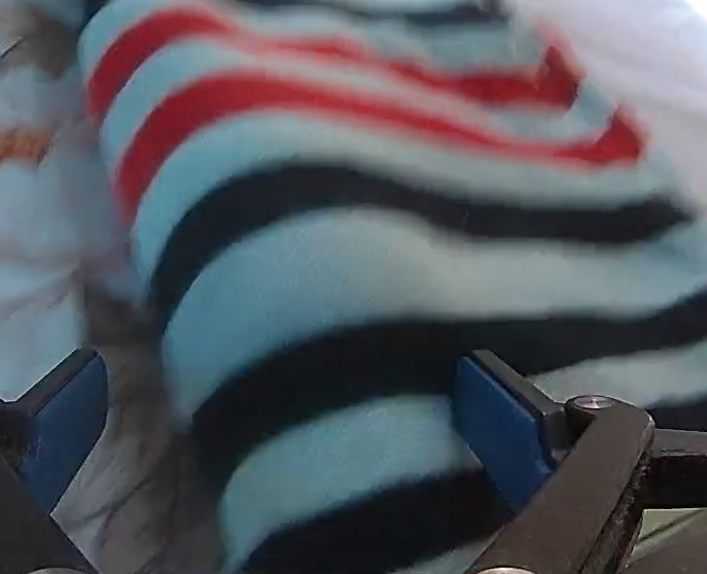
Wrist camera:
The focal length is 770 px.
Distance of the spot at (329, 86) from the lens? In cm, please. Just the number.
Answer: 19.7
Camera distance of the spot at (42, 305)? In cm, please. Just the number.
Answer: 17.5
i need the depth for the spot at (423, 420)
In cm, please. Just the number.
Answer: 13.5
Let me know the depth of the spot at (304, 535). In cm, please. Just the number.
Answer: 12.2
Does the spot at (658, 73) fall at a range of less than 63 cm from the camera?
Answer: Yes
